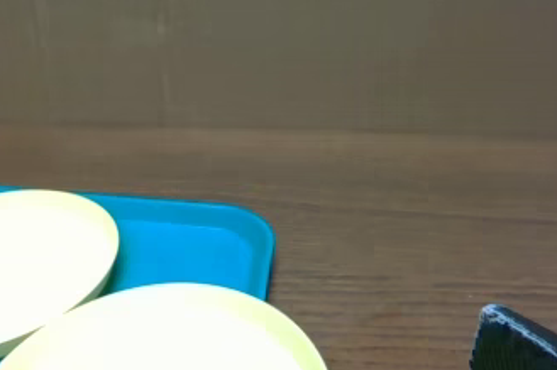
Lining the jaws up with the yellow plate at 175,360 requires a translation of 0.019 metres left and 0.176 metres down.
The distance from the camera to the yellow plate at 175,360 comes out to 0.311 metres.
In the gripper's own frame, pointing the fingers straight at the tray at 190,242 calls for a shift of 0.015 metres left and 0.184 metres down.
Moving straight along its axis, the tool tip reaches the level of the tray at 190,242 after 0.282 metres.
